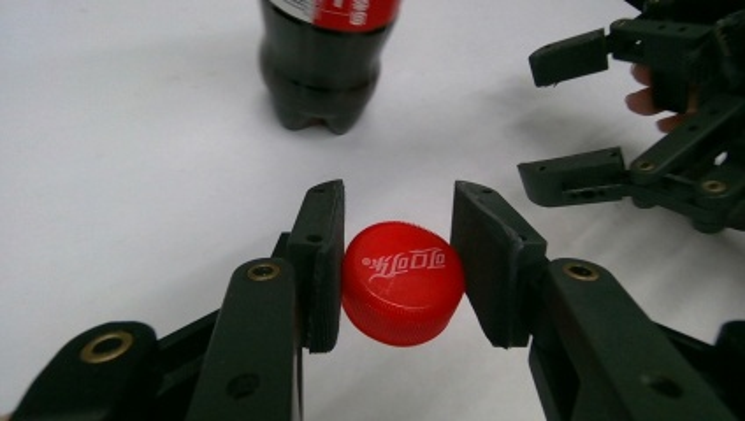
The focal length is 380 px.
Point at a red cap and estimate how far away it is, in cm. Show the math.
Position in the image: (401, 271)
Opposite edges: (403, 223), (403, 344)
Size in pixels = 344 − 223 = 121 px
Physical size ≈ 3.2 cm
Depth = focal length × physical size / size in pixels = 380 × 3.2 / 121 = 10.0 cm
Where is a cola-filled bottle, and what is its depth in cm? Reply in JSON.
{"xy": [327, 34], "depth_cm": 15.3}
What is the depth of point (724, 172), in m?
0.137
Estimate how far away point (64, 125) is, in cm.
16.9
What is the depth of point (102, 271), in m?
0.141
